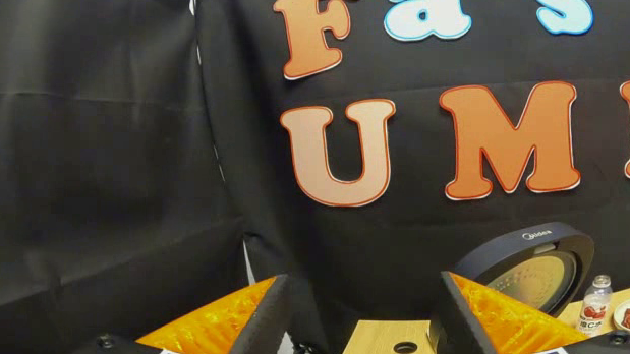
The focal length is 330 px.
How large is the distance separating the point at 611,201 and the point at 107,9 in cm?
141.3

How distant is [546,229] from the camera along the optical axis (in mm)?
295

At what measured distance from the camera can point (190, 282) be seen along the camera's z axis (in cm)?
73.6

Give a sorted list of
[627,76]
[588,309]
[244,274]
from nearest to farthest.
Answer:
[588,309], [627,76], [244,274]

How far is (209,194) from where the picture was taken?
0.898m

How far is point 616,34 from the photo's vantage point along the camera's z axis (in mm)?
512

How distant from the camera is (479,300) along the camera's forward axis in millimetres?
118

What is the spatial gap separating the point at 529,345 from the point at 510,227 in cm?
76.7

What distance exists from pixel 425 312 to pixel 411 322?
73 mm

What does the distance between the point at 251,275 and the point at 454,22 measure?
1.037m

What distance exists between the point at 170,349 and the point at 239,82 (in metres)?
0.956

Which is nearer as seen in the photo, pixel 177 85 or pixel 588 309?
pixel 588 309

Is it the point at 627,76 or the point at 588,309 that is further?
the point at 627,76

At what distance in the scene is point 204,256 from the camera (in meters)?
0.812

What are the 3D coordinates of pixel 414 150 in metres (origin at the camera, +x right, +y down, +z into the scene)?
(0.246, -0.074, 0.776)

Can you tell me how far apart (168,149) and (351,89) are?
1.677 feet

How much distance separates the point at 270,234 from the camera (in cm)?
99.9

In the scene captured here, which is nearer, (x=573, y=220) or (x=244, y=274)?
(x=573, y=220)

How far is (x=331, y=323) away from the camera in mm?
1060

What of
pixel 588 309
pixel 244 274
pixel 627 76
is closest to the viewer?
pixel 588 309

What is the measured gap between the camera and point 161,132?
2.507 ft

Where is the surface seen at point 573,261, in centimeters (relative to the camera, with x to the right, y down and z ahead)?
(32.2, 13.7, 30.7)

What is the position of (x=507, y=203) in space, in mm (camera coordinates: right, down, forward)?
(473, 88, 707)
